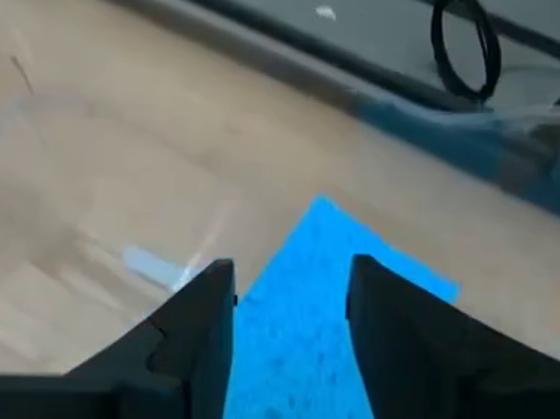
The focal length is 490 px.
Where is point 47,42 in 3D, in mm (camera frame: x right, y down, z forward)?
(-124, -89, 244)

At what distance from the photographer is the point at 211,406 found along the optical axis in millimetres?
75

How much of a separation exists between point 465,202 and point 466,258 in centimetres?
2.7

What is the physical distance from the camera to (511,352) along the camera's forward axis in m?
0.067

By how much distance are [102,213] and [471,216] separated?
16.5 cm

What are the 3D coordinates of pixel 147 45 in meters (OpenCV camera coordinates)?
(-0.071, -0.088, 0.249)

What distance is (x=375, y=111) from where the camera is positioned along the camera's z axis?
0.236 m

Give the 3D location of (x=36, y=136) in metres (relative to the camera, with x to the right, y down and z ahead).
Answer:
(-0.117, -0.035, 0.222)

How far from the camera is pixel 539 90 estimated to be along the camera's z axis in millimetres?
1366

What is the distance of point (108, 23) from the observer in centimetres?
25.3

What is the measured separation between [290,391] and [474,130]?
0.141 meters

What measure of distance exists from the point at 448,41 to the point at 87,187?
135.8 centimetres

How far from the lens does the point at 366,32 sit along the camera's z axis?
4.565 ft

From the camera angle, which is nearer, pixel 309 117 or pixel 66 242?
pixel 66 242

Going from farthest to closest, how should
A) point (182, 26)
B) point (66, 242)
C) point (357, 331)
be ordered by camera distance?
point (182, 26)
point (66, 242)
point (357, 331)

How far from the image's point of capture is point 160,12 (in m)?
0.254

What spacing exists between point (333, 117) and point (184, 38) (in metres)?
0.092

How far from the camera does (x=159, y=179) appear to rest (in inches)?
8.62

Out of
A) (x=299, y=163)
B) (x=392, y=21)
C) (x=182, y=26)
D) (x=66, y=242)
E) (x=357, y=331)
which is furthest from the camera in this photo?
(x=392, y=21)

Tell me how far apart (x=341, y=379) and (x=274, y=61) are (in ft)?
0.507

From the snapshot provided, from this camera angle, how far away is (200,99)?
0.239m

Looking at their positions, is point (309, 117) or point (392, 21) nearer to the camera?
point (309, 117)

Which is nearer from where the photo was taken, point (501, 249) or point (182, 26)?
point (501, 249)
